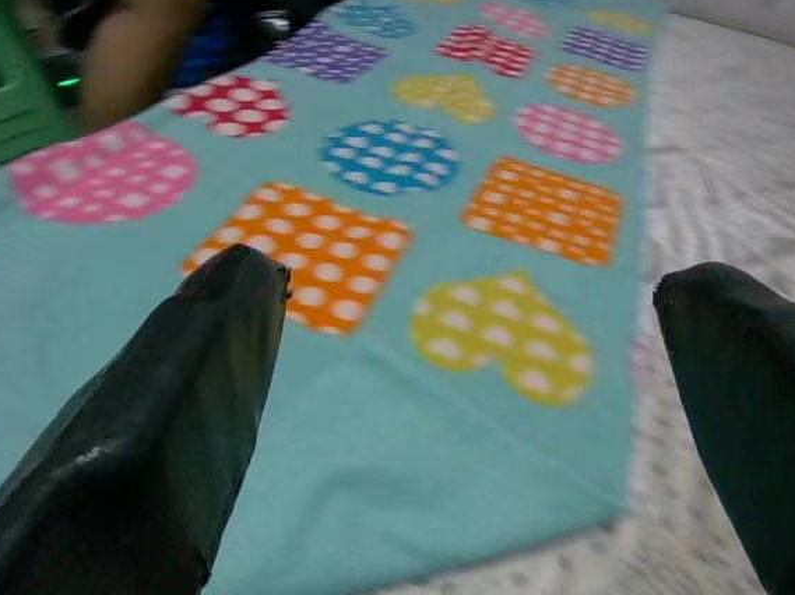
<question>How far into the scene is the yellow heart located at [502, 335], counting from the camera?</question>
<answer>0.401 meters.</answer>
<question>I'd like to know the width of the yellow heart located at [502, 335].</question>
<answer>0.126 meters.</answer>
